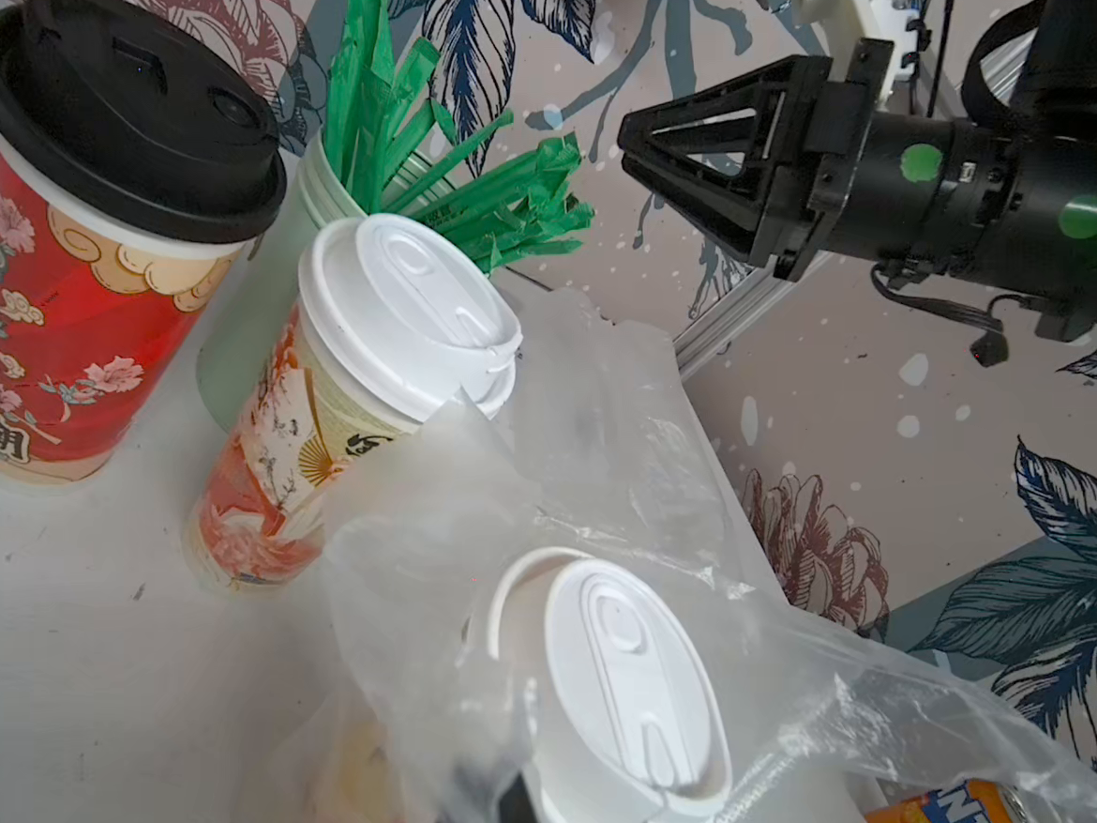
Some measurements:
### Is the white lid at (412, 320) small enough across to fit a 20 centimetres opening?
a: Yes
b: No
a

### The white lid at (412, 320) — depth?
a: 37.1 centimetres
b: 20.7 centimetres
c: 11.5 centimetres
b

